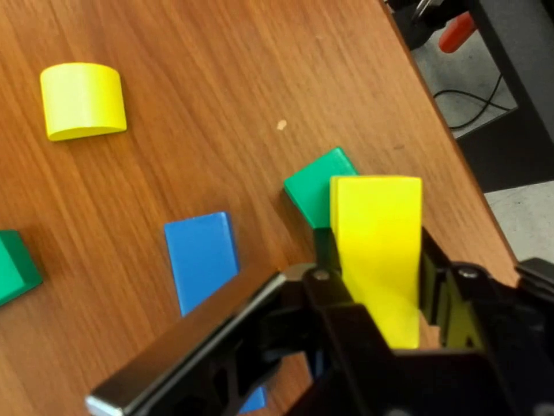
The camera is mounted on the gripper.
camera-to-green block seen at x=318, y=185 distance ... 19 cm
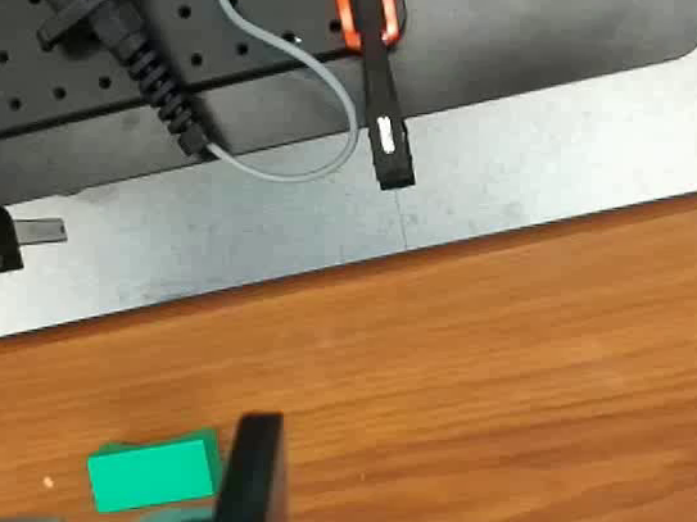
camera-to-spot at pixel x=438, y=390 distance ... 48 cm
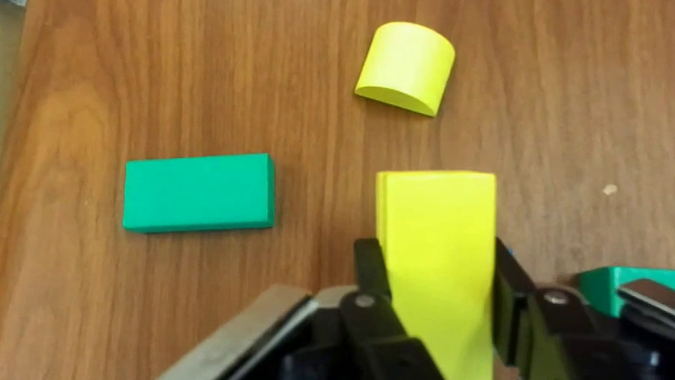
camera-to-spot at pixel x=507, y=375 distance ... 21 cm
